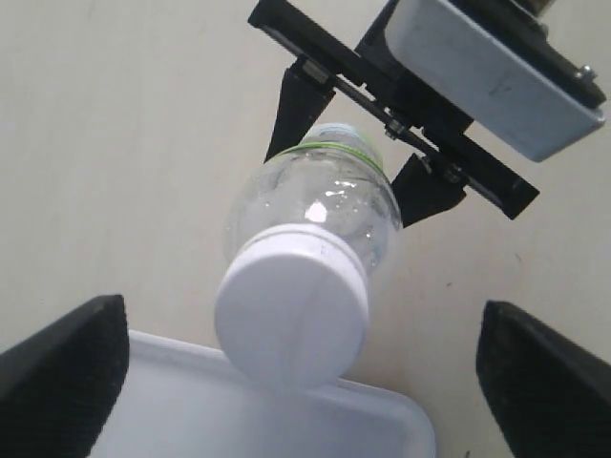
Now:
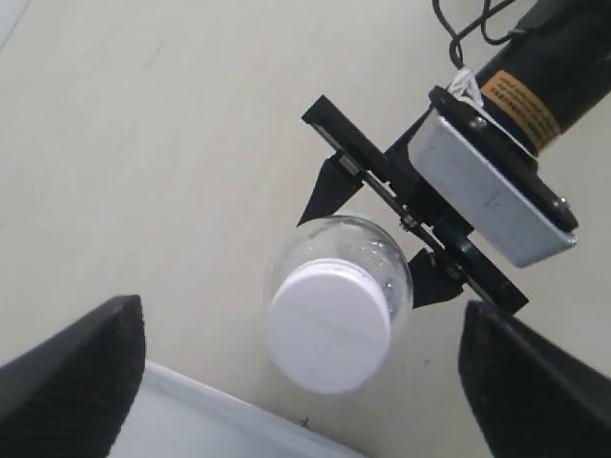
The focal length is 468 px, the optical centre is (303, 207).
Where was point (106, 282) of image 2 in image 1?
[87, 257]
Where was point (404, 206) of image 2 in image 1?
[387, 110]
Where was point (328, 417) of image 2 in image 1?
hidden
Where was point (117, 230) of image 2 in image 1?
[89, 199]
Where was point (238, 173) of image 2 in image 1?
[208, 115]
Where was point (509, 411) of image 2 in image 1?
on the gripper
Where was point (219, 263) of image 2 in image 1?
[204, 218]
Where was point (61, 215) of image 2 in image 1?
[26, 193]
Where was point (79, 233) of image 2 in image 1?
[49, 209]
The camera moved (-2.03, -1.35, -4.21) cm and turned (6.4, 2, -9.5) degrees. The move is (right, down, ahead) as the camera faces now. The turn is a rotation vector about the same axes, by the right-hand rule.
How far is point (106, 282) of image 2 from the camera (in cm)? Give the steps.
In image 1: (87, 257)
Lens distortion: small
Without the rotation = (87, 257) rotated by (-6.4, -2, 9.5) degrees = (54, 273)
Parallax in x = 54 - 106 = -52 px
Pixels from centre = 54 - 303 = -249 px
Depth = (focal length · move right - pixels from centre · move ahead) / parallax = (468 · (-2.03) - (-249) · (-4.21)) / (-52) = (-950.04 - 1048.29) / (-52) = -1998.33 / (-52) = 38.4 cm
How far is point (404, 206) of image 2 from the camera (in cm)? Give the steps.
In image 1: (387, 110)
Lens distortion: small
Without the rotation = (387, 110) rotated by (-6.4, -2, 9.5) degrees = (379, 177)
Parallax in y = 177 - 206 = -29 px
Pixels from centre = 177 - 207 = -30 px
Depth = (focal length · move down - pixels from centre · move ahead) / parallax = (468 · (-1.35) - (-30) · (-4.21)) / (-29) = (-631.8 - 126.3) / (-29) = -758.1 / (-29) = 26.1 cm
